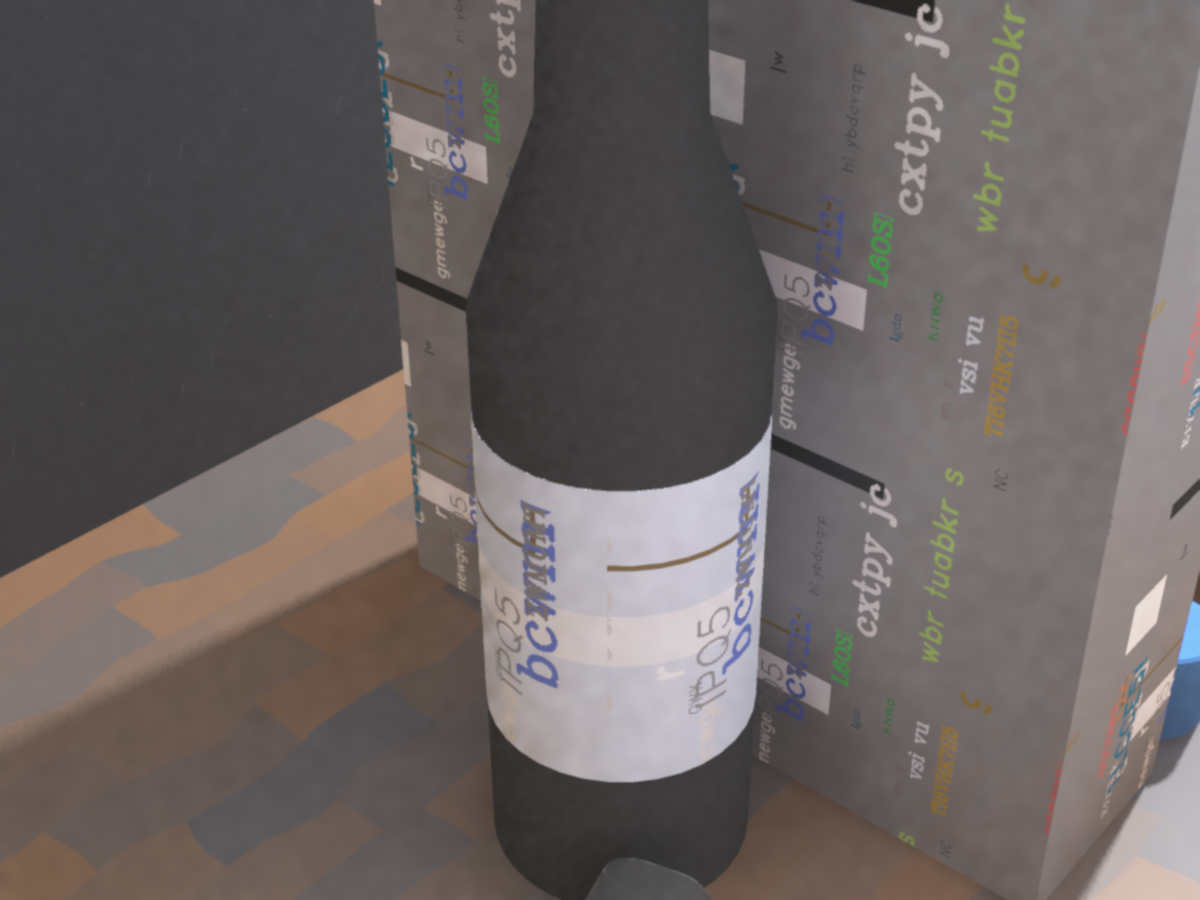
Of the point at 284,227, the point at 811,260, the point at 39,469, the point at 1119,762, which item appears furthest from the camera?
the point at 284,227

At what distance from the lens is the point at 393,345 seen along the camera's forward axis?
57.6cm

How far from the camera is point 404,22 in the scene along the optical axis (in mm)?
400

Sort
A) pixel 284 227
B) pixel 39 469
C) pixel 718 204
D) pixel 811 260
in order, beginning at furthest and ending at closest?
pixel 284 227 → pixel 39 469 → pixel 811 260 → pixel 718 204

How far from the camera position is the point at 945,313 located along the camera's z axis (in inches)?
13.15

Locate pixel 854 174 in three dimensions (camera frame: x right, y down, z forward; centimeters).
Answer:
(4.8, -5.2, 33.4)

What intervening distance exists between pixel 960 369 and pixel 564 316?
0.259 feet

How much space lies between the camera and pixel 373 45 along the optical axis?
20.44 inches

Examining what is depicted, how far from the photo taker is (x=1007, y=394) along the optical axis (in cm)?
33.3

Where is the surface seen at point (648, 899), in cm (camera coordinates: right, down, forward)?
(1.0, 9.2, 36.1)

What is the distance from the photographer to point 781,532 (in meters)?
0.391

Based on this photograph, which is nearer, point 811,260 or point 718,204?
point 718,204

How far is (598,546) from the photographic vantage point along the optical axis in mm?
336

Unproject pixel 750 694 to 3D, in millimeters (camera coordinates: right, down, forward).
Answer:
(33, 53, 383)

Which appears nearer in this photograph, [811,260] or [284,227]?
[811,260]

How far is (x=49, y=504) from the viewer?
0.496m

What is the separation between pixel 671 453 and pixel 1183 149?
103 mm

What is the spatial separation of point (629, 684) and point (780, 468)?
61 mm

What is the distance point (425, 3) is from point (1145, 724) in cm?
23.1

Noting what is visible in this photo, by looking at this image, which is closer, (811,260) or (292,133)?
(811,260)

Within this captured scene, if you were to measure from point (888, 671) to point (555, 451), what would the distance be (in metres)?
0.106

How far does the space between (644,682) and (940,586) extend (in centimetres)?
6.5

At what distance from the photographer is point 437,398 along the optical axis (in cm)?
45.5
